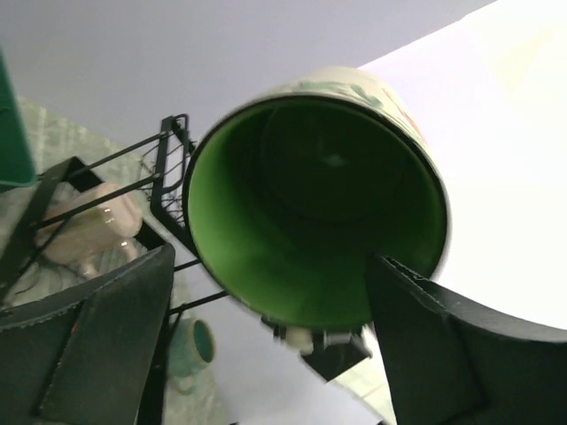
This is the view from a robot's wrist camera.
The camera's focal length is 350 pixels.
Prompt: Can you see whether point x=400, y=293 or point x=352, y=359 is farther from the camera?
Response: point x=352, y=359

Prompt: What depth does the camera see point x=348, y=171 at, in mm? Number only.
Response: 186

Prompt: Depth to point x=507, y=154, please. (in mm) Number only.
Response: 773

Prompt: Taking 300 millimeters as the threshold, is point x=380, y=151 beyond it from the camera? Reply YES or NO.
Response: NO

